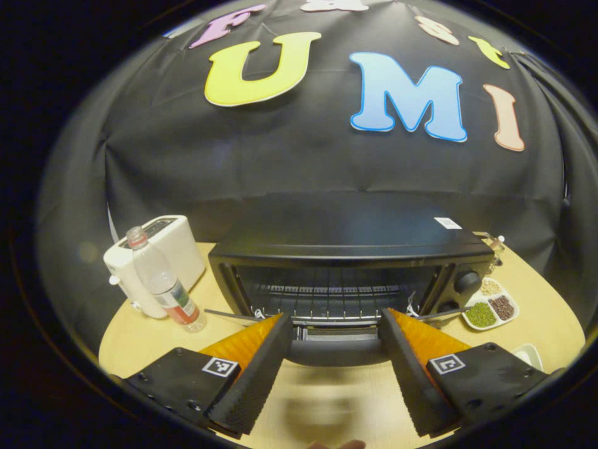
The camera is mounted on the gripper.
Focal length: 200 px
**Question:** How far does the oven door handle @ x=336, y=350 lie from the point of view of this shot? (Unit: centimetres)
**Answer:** 13.0 centimetres

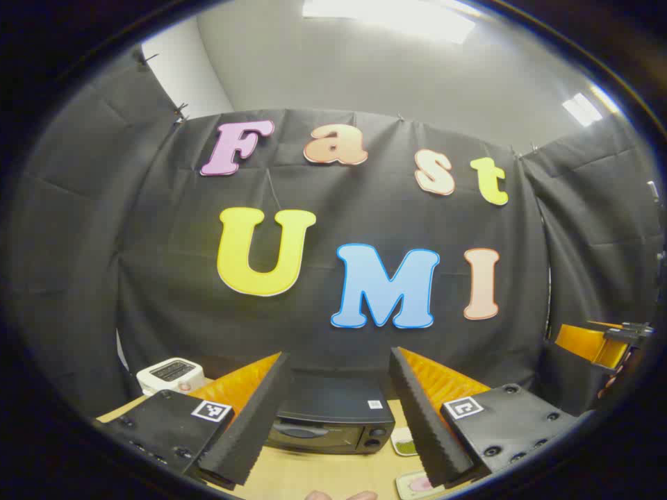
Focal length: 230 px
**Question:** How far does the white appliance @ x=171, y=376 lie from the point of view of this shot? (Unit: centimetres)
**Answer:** 40.5 centimetres

